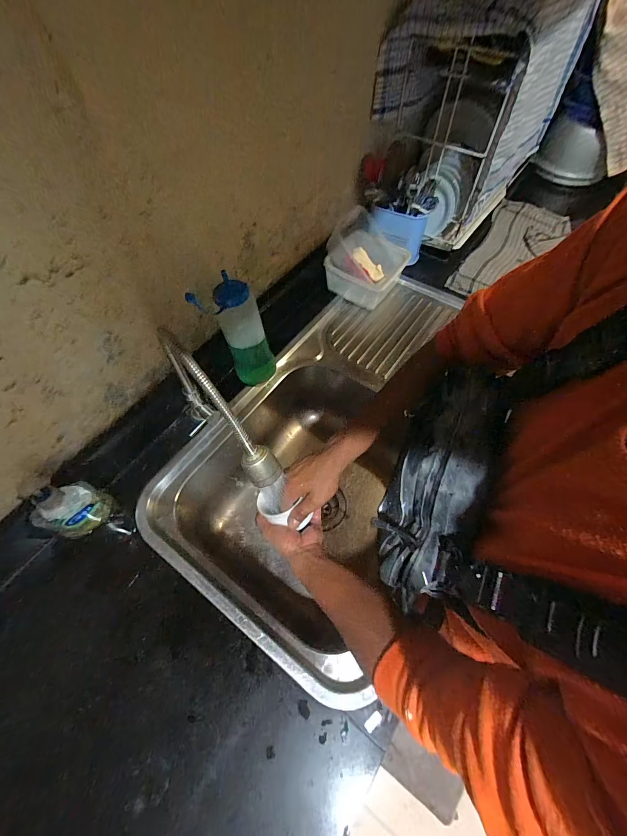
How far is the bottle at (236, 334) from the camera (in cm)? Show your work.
Edges: (214, 288), (273, 376)
Real size ≈ 20.7 cm
Size in pixels = √((273 - 214)² + (376 - 288)²) = 106 px
Focal length ≈ 330 px
Distance = focal length × real size / size in pixels = 330 × 20.7 / 106 = 64.4 cm
